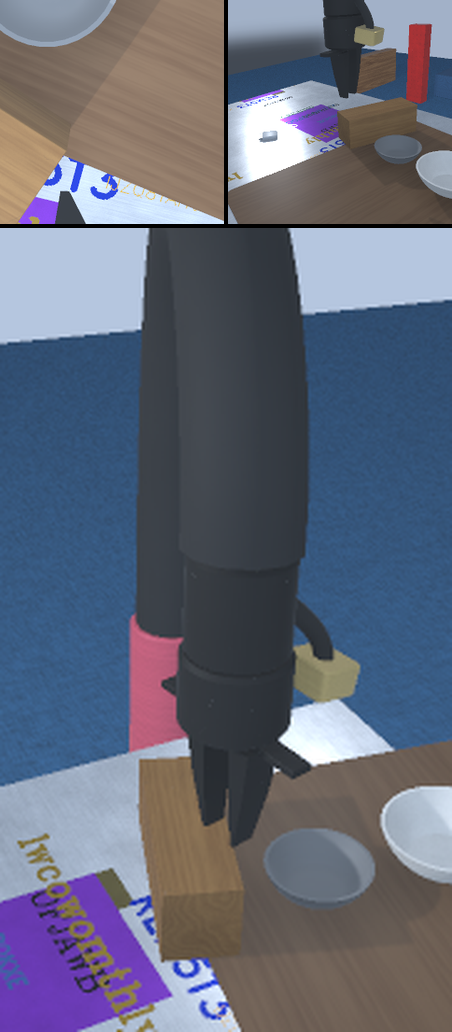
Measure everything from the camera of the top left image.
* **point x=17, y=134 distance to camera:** 15.3 centimetres
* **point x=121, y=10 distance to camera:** 20.9 centimetres
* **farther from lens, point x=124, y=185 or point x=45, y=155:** Point x=124, y=185
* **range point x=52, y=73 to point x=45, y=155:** 7.5 centimetres
